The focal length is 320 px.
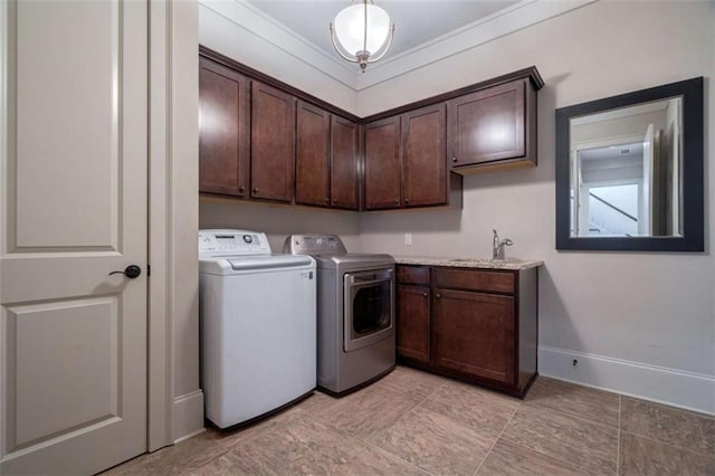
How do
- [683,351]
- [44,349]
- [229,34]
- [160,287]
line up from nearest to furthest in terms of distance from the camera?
[44,349] → [160,287] → [683,351] → [229,34]

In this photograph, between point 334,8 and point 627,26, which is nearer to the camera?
point 627,26

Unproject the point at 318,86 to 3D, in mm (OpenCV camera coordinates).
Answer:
(-406, -1594, 3396)

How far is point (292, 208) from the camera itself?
2928 mm

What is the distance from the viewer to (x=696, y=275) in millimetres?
2033

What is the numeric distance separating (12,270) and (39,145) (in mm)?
526

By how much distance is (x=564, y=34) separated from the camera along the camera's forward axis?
2.49m

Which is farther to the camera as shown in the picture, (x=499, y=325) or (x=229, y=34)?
(x=229, y=34)

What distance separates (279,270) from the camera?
6.63 ft

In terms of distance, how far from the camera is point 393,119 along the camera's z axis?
3055mm

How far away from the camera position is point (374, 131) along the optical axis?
3.19m

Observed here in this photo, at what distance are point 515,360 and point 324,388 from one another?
1.32m

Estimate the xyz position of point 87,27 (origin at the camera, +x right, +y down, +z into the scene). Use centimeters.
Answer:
(-122, -95, 146)

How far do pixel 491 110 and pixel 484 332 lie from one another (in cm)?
168

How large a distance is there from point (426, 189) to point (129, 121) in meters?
2.15

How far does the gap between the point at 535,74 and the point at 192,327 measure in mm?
2872

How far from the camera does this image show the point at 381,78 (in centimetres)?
359

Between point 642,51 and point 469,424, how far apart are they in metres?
2.70

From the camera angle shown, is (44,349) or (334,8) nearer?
(44,349)

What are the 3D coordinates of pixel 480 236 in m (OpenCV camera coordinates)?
(1.10, -0.01, 2.88)

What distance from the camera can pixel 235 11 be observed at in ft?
8.68

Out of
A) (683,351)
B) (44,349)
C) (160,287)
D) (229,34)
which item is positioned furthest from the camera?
(229,34)

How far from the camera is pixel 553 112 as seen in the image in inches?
99.3
